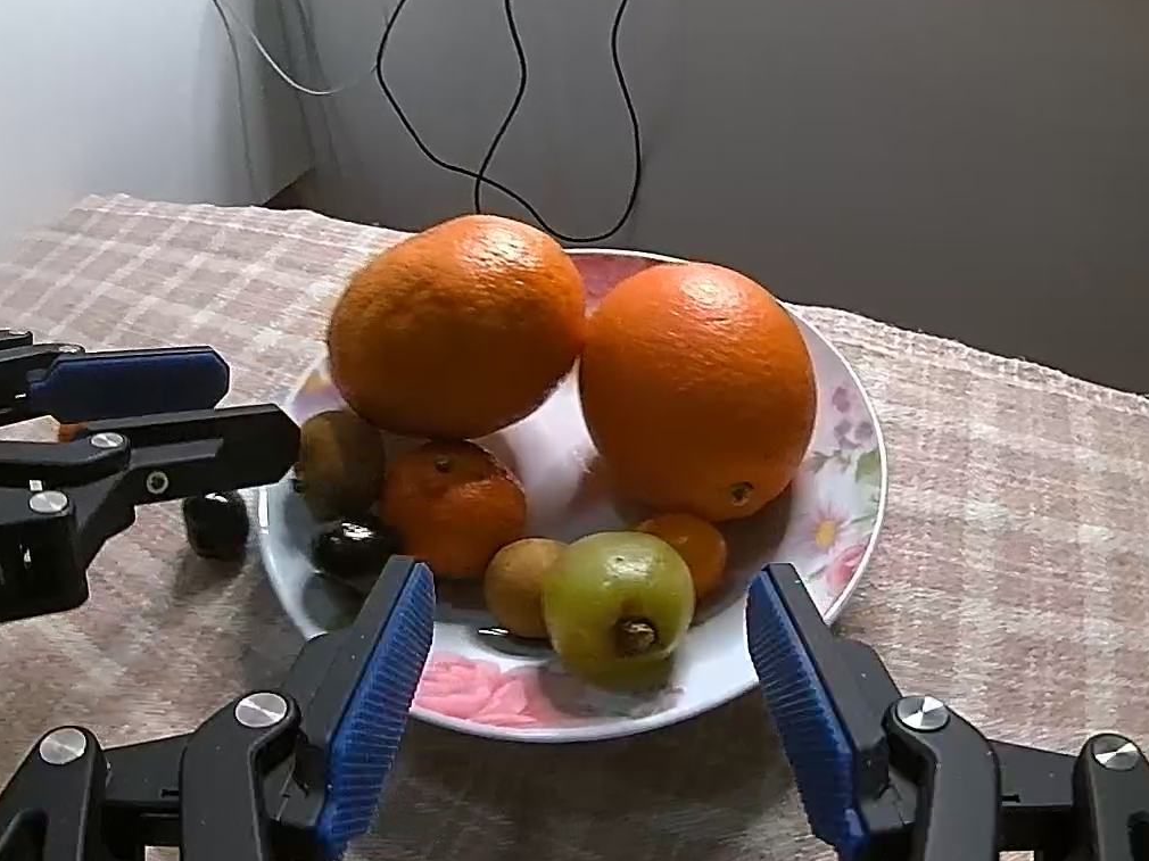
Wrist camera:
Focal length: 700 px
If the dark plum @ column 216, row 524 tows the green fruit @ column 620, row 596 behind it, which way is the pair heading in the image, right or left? Left
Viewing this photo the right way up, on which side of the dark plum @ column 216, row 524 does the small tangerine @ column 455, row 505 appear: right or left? Right
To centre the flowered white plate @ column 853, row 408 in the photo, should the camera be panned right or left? Right
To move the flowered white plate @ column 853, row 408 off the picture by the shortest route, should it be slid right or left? Right
